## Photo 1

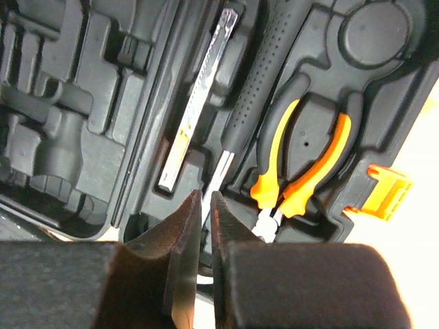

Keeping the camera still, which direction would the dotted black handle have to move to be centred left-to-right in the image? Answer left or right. left
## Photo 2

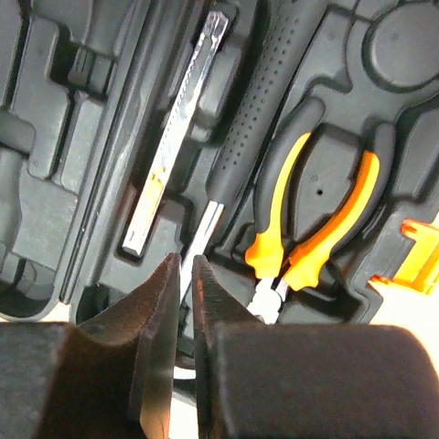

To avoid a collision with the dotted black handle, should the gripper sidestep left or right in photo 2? left
